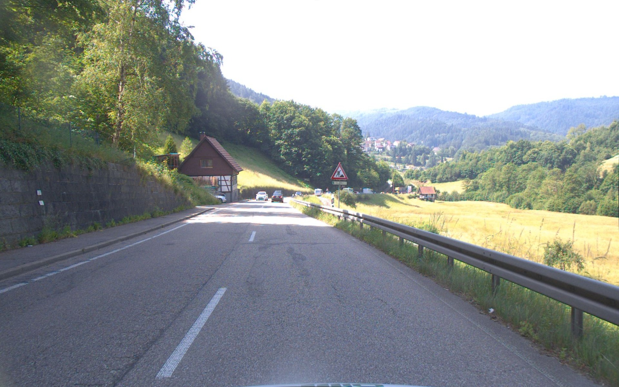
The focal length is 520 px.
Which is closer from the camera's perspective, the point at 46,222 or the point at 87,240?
the point at 46,222

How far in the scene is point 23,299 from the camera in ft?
23.7

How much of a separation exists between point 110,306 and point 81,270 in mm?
3601

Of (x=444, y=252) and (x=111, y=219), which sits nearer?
(x=444, y=252)

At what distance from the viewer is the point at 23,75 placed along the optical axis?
80.3 ft

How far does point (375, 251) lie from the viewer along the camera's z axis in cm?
1343

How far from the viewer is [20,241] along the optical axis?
41.0 feet

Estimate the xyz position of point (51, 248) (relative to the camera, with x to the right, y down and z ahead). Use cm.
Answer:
(-639, 135, 1266)

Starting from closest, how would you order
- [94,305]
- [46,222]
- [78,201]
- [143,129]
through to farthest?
[94,305] → [46,222] → [78,201] → [143,129]

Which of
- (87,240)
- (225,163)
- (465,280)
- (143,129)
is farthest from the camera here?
(225,163)

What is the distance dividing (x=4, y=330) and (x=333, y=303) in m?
3.91

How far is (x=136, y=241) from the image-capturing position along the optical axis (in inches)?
612

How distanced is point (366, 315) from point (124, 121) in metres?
31.9

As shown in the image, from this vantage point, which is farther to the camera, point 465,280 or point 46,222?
point 46,222

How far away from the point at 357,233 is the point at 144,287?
1100cm

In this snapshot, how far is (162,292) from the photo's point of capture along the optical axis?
25.8 ft

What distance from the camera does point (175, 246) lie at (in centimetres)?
1440

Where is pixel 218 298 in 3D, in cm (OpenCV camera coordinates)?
(-137, 148, 746)

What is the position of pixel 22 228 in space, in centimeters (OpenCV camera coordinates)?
(-720, 89, 1282)

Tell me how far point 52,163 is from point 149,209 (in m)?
9.67

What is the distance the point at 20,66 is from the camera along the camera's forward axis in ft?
86.4

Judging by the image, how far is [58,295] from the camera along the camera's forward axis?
7546 mm

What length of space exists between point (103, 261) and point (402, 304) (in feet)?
23.0
